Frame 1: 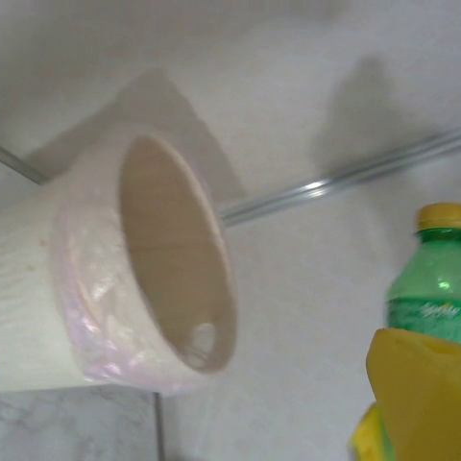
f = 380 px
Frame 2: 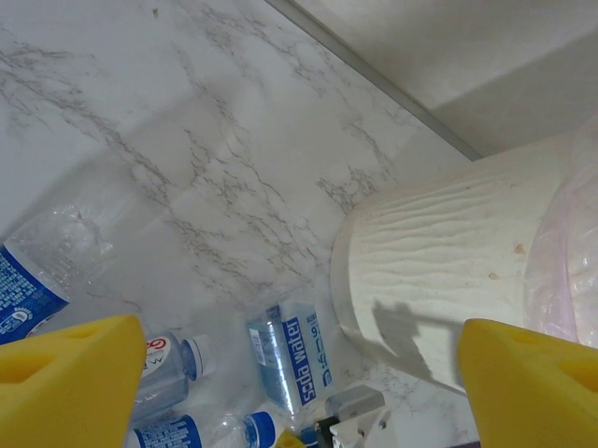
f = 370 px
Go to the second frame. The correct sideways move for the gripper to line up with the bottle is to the left.
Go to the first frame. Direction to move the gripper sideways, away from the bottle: left.
